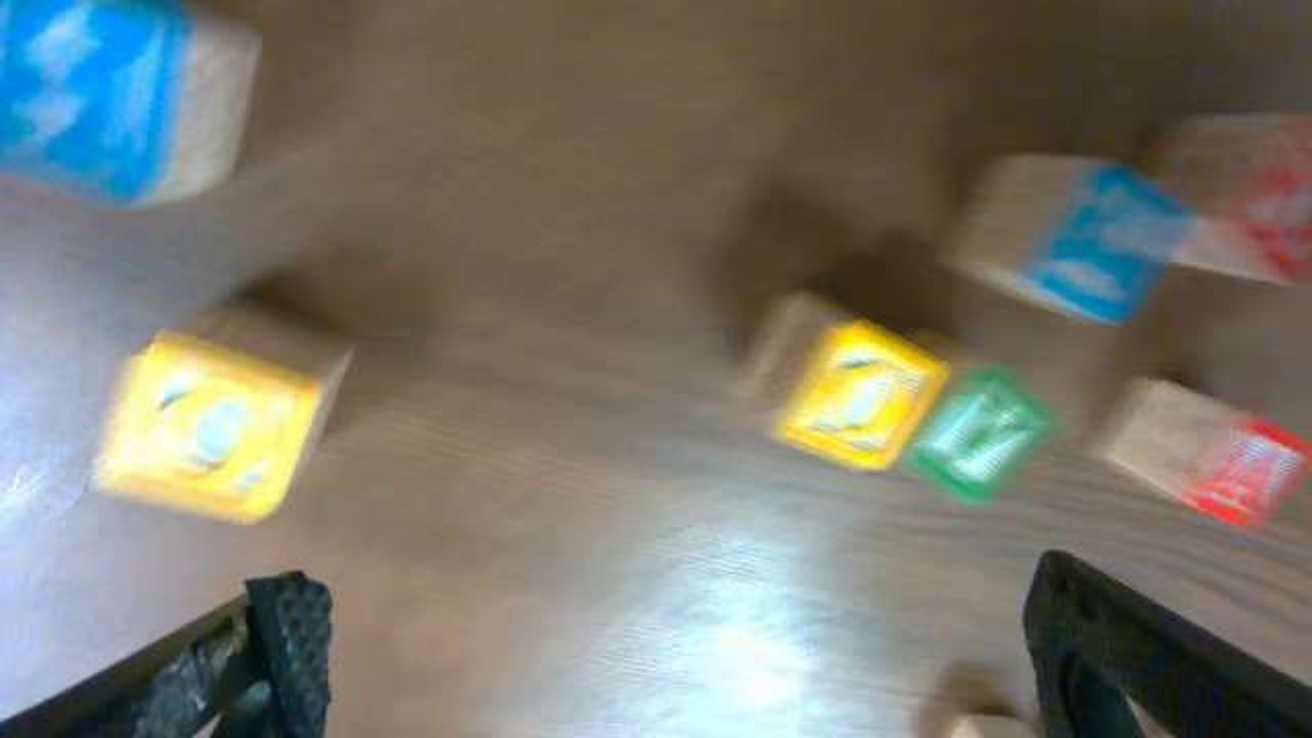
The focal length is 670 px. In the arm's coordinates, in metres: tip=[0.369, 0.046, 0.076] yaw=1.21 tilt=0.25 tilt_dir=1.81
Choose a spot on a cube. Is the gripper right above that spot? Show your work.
Cube: pixel (1233, 165)
Spot straight below the gripper: (586, 399)
Offset right in the picture ≈ 0.158 m
Offset up in the picture ≈ 0.060 m
Picture right, in the arm's axes = (cos(yaw), sin(yaw)) = (cos(1.21), sin(1.21)) = (0.353, 0.936)
Picture up, in the arm's axes = (-sin(yaw), cos(yaw)) = (-0.936, 0.353)
Move = offset right × picture right + offset up × picture up = 0.158 × (0.353, 0.936) + 0.060 × (-0.936, 0.353) = (0.000, 0.169) m
New position = tip + move = (0.369, 0.046) + (0.000, 0.169) = (0.369, 0.215) m
Length of the move = √(0.000² + 0.169²) = 0.169 m
Lined up (within 0.02 m)? 0.169 ≥ 0.02, so no
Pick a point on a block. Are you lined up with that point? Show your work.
Block: pixel (1069, 236)
Spot straight below the gripper: (586, 399)
Offset right in the picture ≈ 0.107 m
Offset up in the picture ≈ 0.044 m
Picture right, in the arm's axes = (cos(yaw), sin(yaw)) = (cos(1.21), sin(1.21)) = (0.353, 0.936)
Picture up, in the arm's axes = (-sin(yaw), cos(yaw)) = (-0.936, 0.353)
Move = offset right × picture right + offset up × picture up = 0.107 × (0.353, 0.936) + 0.044 × (-0.936, 0.353) = (-0.003, 0.116) m
New position = tip + move = (0.369, 0.046) + (-0.003, 0.116) = (0.366, 0.162) m
Length of the move = √((-0.003)² + 0.116²) = 0.116 m
Lined up (within 0.02 m)? 0.116 ≥ 0.02, so no
